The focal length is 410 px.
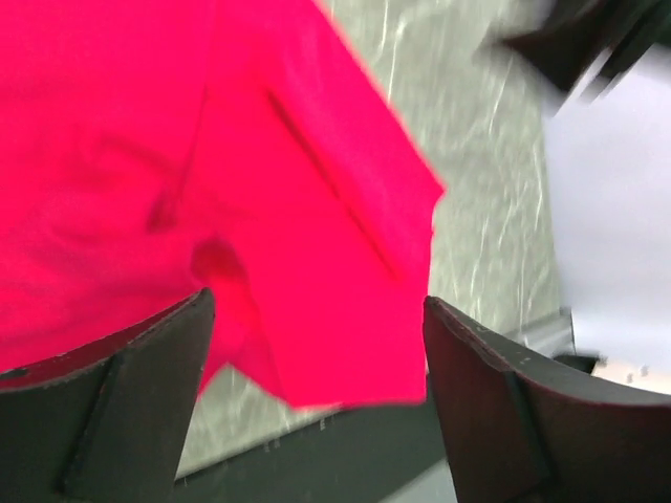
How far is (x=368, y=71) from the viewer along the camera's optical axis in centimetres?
47.3

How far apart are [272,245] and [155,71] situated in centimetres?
17.1

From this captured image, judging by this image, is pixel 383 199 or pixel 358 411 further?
pixel 383 199

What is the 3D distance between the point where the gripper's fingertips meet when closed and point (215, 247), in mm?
189

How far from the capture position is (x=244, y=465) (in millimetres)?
359

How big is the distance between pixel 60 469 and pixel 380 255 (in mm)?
412

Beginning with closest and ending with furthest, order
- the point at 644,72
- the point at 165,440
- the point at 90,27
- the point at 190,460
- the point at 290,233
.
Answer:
the point at 165,440
the point at 90,27
the point at 190,460
the point at 290,233
the point at 644,72

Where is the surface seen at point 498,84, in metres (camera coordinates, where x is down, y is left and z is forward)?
(-0.272, -0.263, 0.651)

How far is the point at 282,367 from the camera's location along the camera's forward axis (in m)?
0.384

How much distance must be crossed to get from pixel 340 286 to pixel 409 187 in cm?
16.3

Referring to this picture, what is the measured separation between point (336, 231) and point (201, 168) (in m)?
0.150

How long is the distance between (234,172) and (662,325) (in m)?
0.720

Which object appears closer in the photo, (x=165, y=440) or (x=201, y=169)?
(x=165, y=440)

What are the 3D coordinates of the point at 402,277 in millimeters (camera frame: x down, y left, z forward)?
(27, -81, 487)

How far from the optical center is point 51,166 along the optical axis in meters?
0.279

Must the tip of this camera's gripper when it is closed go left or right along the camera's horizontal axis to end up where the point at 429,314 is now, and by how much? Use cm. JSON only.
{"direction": "right", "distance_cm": 3.9}

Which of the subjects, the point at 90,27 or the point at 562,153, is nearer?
the point at 90,27

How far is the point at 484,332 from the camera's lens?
106mm

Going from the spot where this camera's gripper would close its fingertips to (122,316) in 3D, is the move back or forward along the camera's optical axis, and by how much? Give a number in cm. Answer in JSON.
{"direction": "forward", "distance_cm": 14.6}

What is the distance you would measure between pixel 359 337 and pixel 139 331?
355 mm

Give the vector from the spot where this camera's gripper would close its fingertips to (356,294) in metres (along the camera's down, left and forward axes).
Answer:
(0.026, -0.031, 0.294)

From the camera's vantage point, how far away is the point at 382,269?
1.536 feet

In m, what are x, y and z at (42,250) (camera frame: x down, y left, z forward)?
(-0.002, 0.197, 0.274)

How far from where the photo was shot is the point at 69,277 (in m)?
0.281

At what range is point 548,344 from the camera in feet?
2.348

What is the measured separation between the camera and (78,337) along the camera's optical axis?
0.278 metres

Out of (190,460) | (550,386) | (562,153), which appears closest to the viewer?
(550,386)
